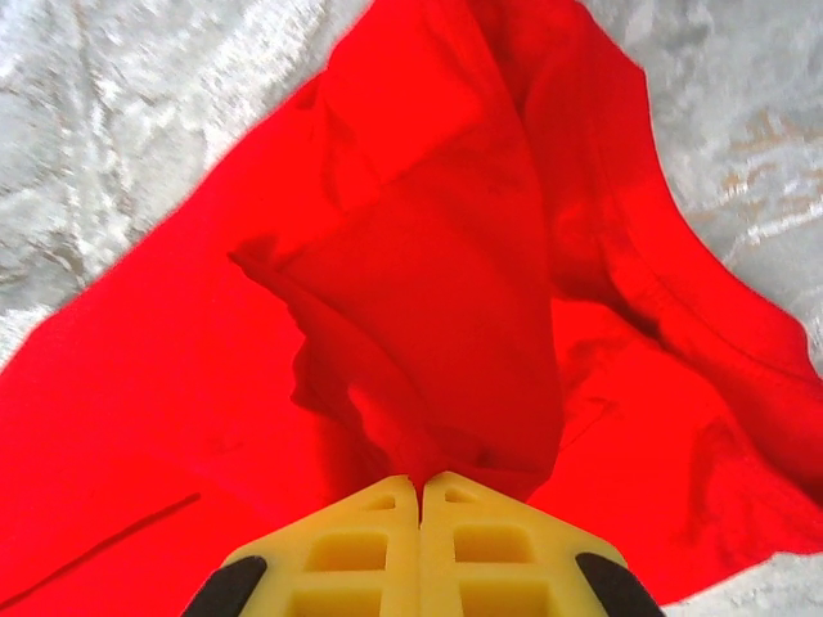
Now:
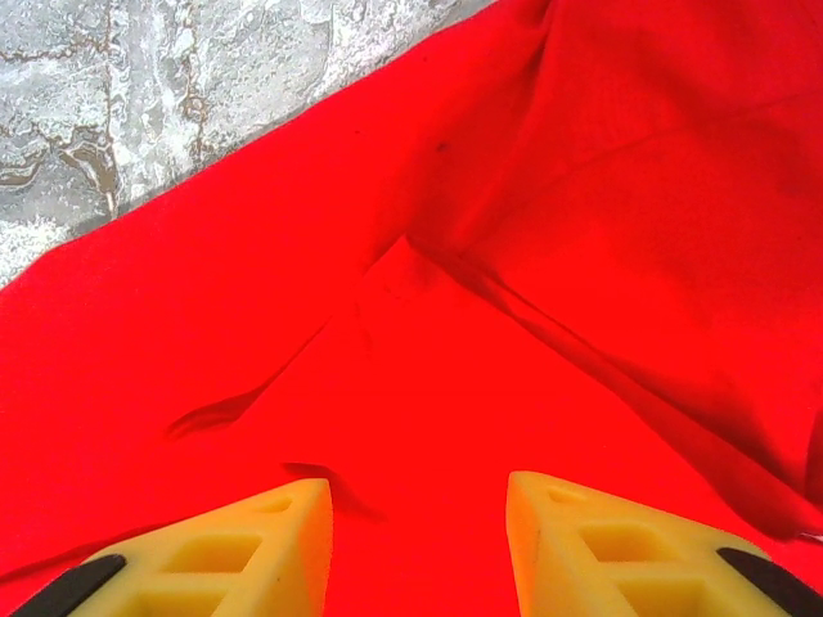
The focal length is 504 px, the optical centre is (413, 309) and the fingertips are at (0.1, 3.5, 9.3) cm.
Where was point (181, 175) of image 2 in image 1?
[124, 254]
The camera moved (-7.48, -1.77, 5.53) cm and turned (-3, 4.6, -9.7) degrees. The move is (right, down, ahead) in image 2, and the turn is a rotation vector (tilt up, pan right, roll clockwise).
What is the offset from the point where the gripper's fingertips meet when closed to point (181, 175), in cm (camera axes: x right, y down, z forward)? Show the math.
Match in image 1: (124, 254)
Lens distortion: small
Corrected for the turn = (124, 254) rotated by (3, -4.6, 9.7) degrees = (81, 169)
Shift in x = 81 - 181 = -100 px
Pixels from centre = 81 - 413 = -332 px
Depth = (focal length × move right - pixels from centre × move ahead) / shift = (504 × (-7.48) - (-332) × 5.53) / (-100) = (-3769.92 - (-1835.96)) / (-100) = -1933.96 / (-100) = 19.3 cm
Right of the camera = (x - centre x) × depth / focal length = (181 - 413) × 19.3 / 504 = -8.9 cm
Down from the camera = (y - centre y) × depth / focal length = (175 - 309) × 19.3 / 504 = -5.1 cm
Offset = (right, down, depth) - fingertips = (-8.9, -5.1, 19.3) - (0.1, 3.5, 9.3) = (-9.0, -8.6, 10.0) cm
Would closing now pinch that exact spot? no
